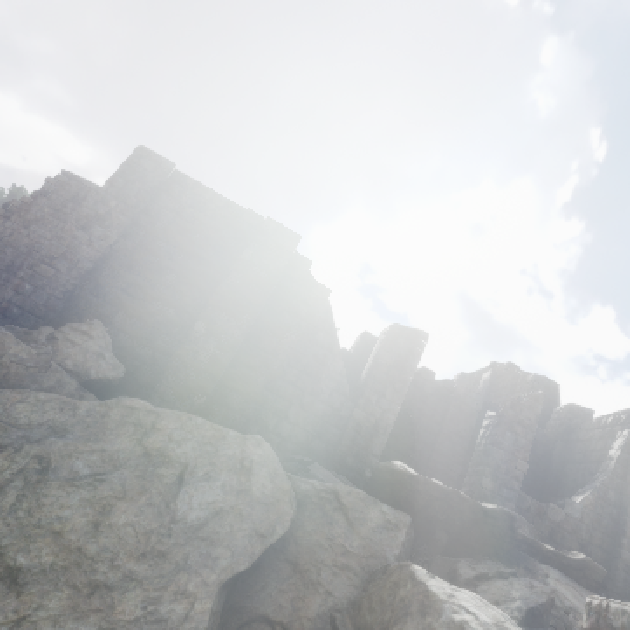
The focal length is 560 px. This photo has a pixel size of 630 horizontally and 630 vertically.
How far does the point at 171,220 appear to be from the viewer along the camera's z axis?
1834cm

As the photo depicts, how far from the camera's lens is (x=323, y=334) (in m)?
18.4

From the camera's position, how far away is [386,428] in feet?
58.5

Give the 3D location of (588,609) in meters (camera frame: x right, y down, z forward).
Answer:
(3.05, 3.20, 6.39)

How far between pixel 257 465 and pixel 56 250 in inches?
365

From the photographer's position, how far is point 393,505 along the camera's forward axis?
14199mm

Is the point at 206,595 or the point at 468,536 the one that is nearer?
the point at 206,595

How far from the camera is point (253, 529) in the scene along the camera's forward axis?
11470 mm

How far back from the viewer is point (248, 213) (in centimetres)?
1886

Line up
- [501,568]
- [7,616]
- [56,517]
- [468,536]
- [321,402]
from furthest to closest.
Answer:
[321,402] > [468,536] > [501,568] > [56,517] > [7,616]

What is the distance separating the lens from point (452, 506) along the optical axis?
14.4m

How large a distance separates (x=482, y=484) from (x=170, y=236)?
12.4 m

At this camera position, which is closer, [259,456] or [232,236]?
[259,456]

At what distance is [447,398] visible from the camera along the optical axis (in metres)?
24.1

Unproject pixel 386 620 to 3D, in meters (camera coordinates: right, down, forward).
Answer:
(1.33, 5.11, 10.50)

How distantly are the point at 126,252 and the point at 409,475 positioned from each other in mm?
10497

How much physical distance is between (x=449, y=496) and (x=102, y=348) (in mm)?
9233

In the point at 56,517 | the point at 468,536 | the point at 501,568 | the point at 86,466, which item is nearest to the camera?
the point at 56,517

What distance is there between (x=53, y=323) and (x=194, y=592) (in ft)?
30.6

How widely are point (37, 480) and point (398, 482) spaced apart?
24.5 ft

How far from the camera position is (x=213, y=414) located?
1715 centimetres

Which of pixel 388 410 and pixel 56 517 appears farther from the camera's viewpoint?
pixel 388 410

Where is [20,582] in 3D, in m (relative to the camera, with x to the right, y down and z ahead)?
(-4.43, 3.99, 10.32)
